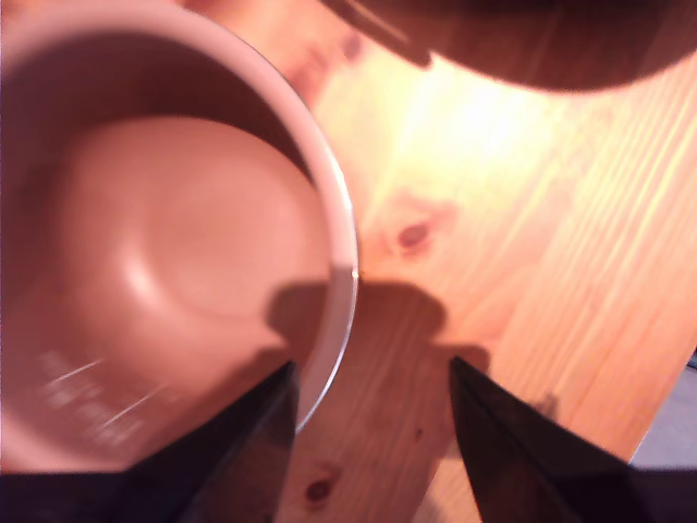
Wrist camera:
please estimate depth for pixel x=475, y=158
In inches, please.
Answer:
Approx. 10.5 in
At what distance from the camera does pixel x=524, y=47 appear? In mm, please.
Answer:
Approx. 258 mm
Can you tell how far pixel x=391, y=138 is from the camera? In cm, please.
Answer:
Approx. 27.4 cm
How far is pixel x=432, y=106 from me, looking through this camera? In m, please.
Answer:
Approx. 0.268 m
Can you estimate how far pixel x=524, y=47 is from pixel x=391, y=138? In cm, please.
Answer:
Approx. 8.2 cm
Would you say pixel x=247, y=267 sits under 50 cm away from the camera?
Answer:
Yes
